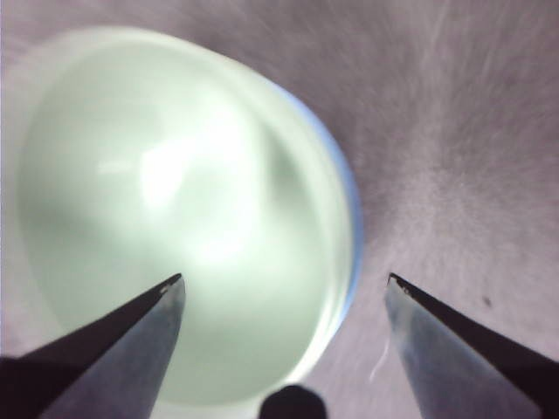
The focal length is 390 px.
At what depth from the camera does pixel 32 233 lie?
0.565 feet

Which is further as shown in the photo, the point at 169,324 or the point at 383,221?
the point at 383,221

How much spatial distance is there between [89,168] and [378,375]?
0.17 m

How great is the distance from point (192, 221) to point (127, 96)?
6.5 centimetres

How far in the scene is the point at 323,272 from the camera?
16.1 cm

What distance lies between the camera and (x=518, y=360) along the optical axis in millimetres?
80

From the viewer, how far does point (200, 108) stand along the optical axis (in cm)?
18.5

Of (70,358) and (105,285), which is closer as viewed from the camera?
(70,358)

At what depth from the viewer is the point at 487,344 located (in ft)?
0.29

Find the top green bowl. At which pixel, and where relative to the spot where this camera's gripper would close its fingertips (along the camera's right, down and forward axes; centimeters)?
(175,219), offset (-5.6, -2.0, 6.6)

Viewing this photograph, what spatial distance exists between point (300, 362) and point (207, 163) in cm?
10.4

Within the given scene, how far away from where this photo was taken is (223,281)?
19.0 cm

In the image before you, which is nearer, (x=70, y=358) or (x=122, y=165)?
(x=70, y=358)

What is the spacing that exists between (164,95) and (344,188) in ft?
0.31

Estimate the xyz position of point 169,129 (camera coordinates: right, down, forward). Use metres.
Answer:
(-0.056, -0.038, 0.189)

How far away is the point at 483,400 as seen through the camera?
0.08m

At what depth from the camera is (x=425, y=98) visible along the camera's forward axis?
0.17 metres

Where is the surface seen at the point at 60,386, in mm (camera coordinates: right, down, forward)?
(-39, 31, 69)
